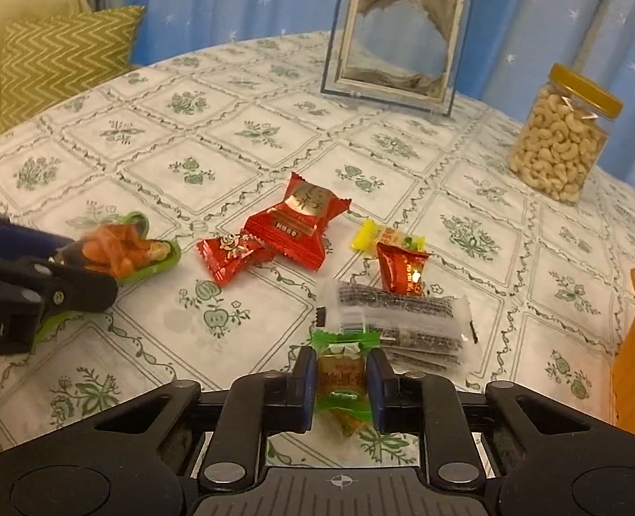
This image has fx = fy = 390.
(1) For the log: distance between the bar near x=129, y=251 and the big red packet near x=297, y=221 in meters? Tell me briefly.
Solution: Somewhere around 0.096 meters.
(2) What is the distance between the green-wrapped candy near x=342, y=371 and the surface at x=149, y=145, measured point to point in meters? Tell me briefly.
Solution: It comes to 0.267 meters.
(3) Find the depth of the surface at x=191, y=360. [meters] Tell me briefly.
Solution: 0.178 meters or so.
(4) Quick check: how far is the red-orange packet near x=404, y=269 from the surface at x=191, y=360 in meters? Tell me briefly.
Solution: Around 0.123 meters, point to point.
(5) So how much further back is the red-orange packet near x=404, y=269 than the bar near x=129, y=251, then in meters? Tell me briefly.
Solution: by 0.041 meters
(6) am i right that the surface at x=283, y=300 is further from camera than the green-wrapped candy near x=342, y=371
(Y/N)
Solution: Y
